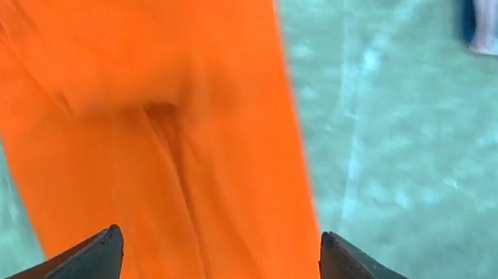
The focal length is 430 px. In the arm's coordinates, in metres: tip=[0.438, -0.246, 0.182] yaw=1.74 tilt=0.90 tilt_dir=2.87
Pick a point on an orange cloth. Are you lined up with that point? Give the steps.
Orange cloth: pixel (161, 142)
Spot straight below the gripper: (116, 194)
Error right in the image ≈ 0.031 m
Error up in the image ≈ 0.035 m
Image right, in the arm's axes = (cos(yaw), sin(yaw)) = (cos(1.74), sin(1.74)) = (-0.168, 0.986)
Image up, in the arm's axes = (-sin(yaw), cos(yaw)) = (-0.986, -0.168)
Move = error right × image right + error up × image up = 0.031 × (-0.168, 0.986) + 0.035 × (-0.986, -0.168) = (-0.040, 0.025) m
Goal = tip + move = (0.438, -0.246) + (-0.040, 0.025) = (0.398, -0.221) m
Length of the move = √((-0.040)² + 0.025²) = 0.047 m
Lined up (within 0.02 m)? 0.047 ≥ 0.02, so no
